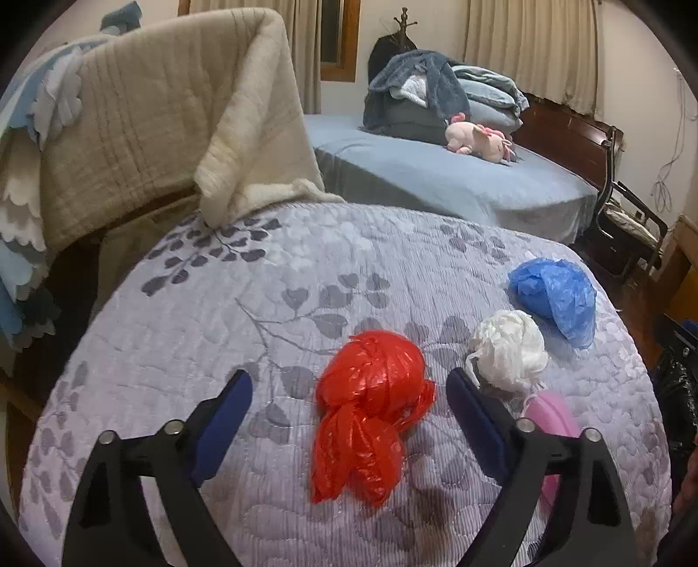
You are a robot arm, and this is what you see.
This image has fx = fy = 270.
I want to know how far the spot at pixel 451,88 is from the camera. Use centimetres. A rough figure will do. Number only.
Answer: 91
I want to know how far the spot at pixel 356,294 is from the camera. Use centimetres. A rough figure will do. Number only.
Answer: 21
I want to know how far the spot at pixel 514,394 is from the camera. Use centimetres. A rough figure will do. Number only.
Answer: 15
